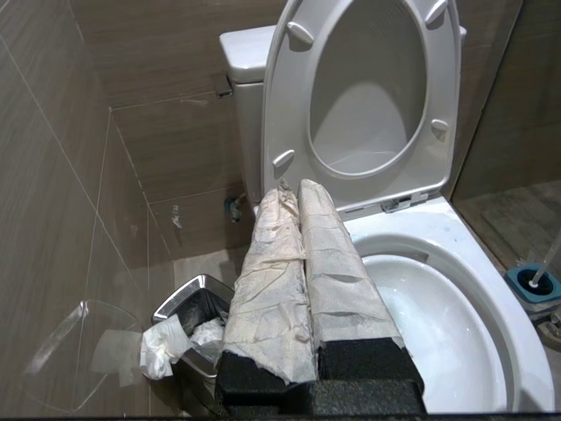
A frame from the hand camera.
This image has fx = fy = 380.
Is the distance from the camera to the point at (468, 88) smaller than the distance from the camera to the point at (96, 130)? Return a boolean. false
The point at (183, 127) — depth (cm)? 94.3
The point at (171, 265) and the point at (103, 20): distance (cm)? 74.3
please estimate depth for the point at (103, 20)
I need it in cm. 75.7
